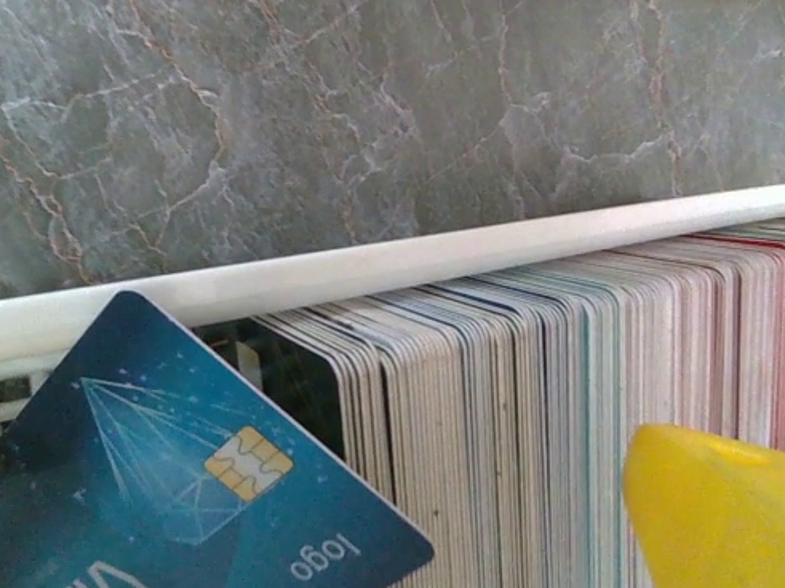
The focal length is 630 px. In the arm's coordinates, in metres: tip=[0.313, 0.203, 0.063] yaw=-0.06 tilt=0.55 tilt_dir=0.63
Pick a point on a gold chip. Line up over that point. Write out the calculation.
Gold chip: at (243, 465)
Going straight down, the gripper lands at: (312, 453)
Error right in the image ≈ -0.012 m
Error up in the image ≈ 0.003 m
Image right, in the arm's axes = (cos(yaw), sin(yaw)) = (cos(-0.06), sin(-0.06)) = (0.998, -0.060)
Image up, in the arm's axes = (-sin(yaw), cos(yaw)) = (0.060, 0.998)
Move = error right × image right + error up × image up = -0.012 × (0.998, -0.060) + 0.003 × (0.060, 0.998) = (-0.012, 0.004) m
Goal = tip + move = (0.313, 0.203) + (-0.012, 0.004) = (0.301, 0.207) m
Distance to move = √((-0.012)² + 0.004²) = 0.013 m
Already lined up (within 0.02 m)? 0.013 < 0.02, so yes
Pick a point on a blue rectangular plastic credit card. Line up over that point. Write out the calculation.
Blue rectangular plastic credit card: at (162, 465)
Going straight down, the gripper lands at: (312, 453)
Error right in the image ≈ -0.022 m
Error up in the image ≈ 0.002 m
Image right, in the arm's axes = (cos(yaw), sin(yaw)) = (cos(-0.06), sin(-0.06)) = (0.998, -0.060)
Image up, in the arm's axes = (-sin(yaw), cos(yaw)) = (0.060, 0.998)
Move = error right × image right + error up × image up = -0.022 × (0.998, -0.060) + 0.002 × (0.060, 0.998) = (-0.022, 0.003) m
Goal = tip + move = (0.313, 0.203) + (-0.022, 0.003) = (0.291, 0.206) m
Distance to move = √((-0.022)² + 0.003²) = 0.022 m
Already lined up (within 0.02 m)? 0.022 ≥ 0.02, so no
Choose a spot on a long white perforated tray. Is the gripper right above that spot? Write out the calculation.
Long white perforated tray: at (274, 277)
Going straight down, the gripper lands at: (312, 453)
Error right in the image ≈ -0.004 m
Error up in the image ≈ 0.026 m
Image right, in the arm's axes = (cos(yaw), sin(yaw)) = (cos(-0.06), sin(-0.06)) = (0.998, -0.060)
Image up, in the arm's axes = (-sin(yaw), cos(yaw)) = (0.060, 0.998)
Move = error right × image right + error up × image up = -0.004 × (0.998, -0.060) + 0.026 × (0.060, 0.998) = (-0.002, 0.026) m
Goal = tip + move = (0.313, 0.203) + (-0.002, 0.026) = (0.311, 0.229) m
Distance to move = √((-0.002)² + 0.026²) = 0.026 m
Lined up (within 0.02 m)? 0.026 ≥ 0.02, so no
